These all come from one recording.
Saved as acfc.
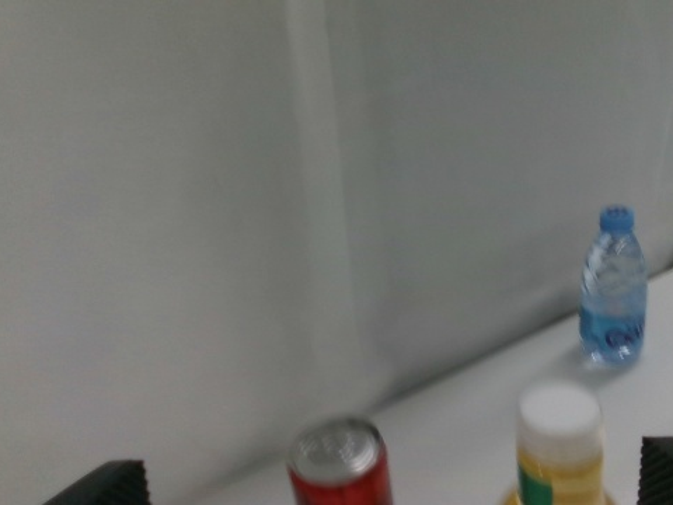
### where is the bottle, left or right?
right

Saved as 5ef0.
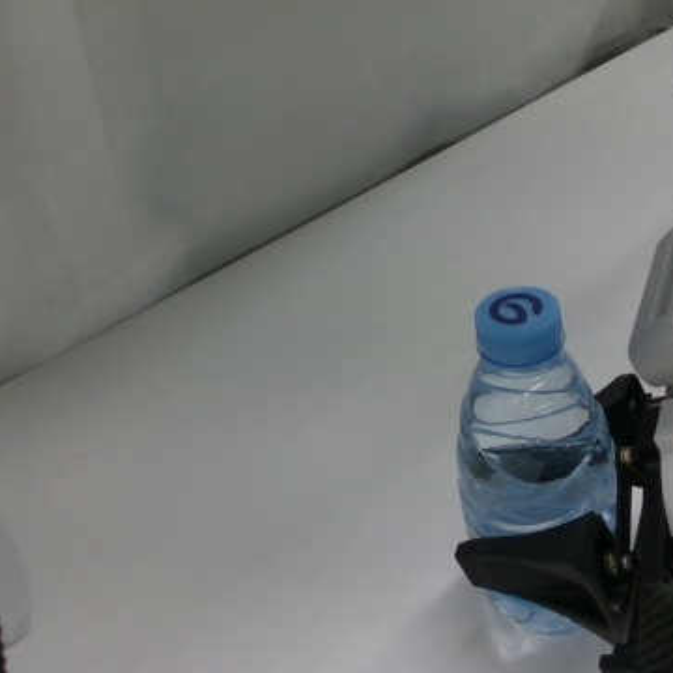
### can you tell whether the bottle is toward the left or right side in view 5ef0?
right

